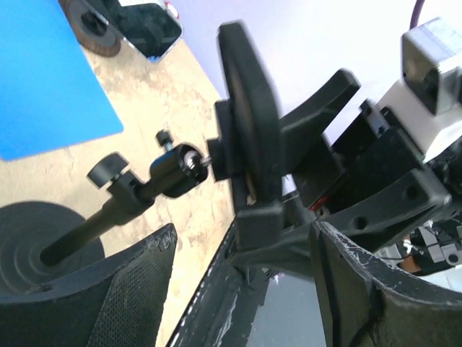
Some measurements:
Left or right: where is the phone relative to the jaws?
Left.
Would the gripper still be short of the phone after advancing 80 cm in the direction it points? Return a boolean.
false
